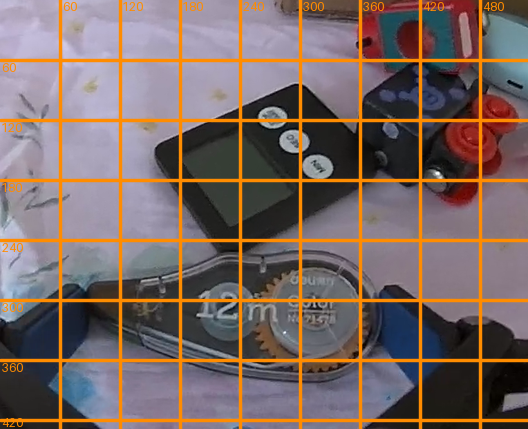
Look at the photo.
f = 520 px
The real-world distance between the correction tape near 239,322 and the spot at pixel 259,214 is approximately 4.2 centimetres.
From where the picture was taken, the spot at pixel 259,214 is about 17.0 centimetres away.
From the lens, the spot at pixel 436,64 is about 18.7 centimetres away.
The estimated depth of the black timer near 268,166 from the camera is 18.1 centimetres.
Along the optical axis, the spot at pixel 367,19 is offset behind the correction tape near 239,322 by 6.5 centimetres.
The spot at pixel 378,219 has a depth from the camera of 17.8 centimetres.
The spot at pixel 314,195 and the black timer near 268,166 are 2.0 centimetres apart.
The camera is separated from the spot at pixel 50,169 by 17.8 centimetres.
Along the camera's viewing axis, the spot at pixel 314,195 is 17.5 centimetres out.
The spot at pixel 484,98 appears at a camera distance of 18.0 centimetres.
